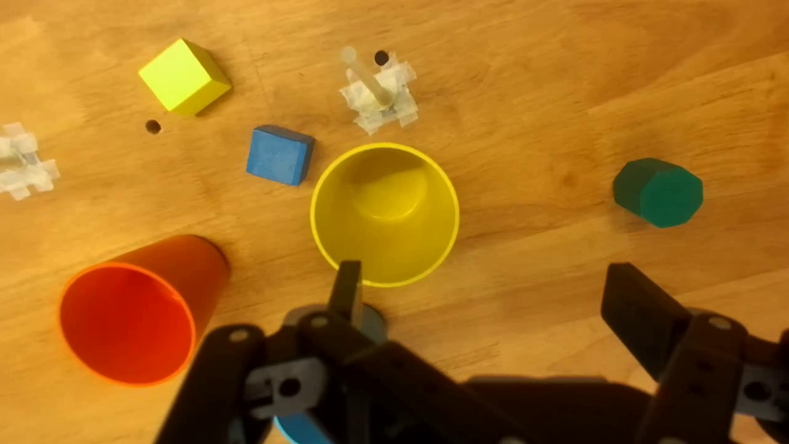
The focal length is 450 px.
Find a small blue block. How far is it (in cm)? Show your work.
Position in the image: (280, 148)
Endpoints: (250, 147), (309, 162)
Size in the image = √((309 − 250)² + (162 − 147)²) = 61 px
True size ≈ 3.6 cm
Distance from the camera = focal length × true size ÷ size in the image = 450 × 3.6 ÷ 61 = 26.6 cm
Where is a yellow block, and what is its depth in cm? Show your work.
Position in the image: (187, 82)
Endpoints: (158, 99), (211, 58)
Size in the image = √((211 − 158)² + (99 − 58)²) = 67 px
True size ≈ 4.0 cm
Distance from the camera = focal length × true size ÷ size in the image = 450 × 4.0 ÷ 67 = 26.9 cm
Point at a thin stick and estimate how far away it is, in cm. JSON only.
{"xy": [382, 94], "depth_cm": 27.9}
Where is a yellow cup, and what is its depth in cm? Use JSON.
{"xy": [384, 210], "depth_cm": 32.0}
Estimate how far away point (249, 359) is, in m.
0.10
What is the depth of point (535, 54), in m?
0.29
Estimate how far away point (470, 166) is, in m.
0.31
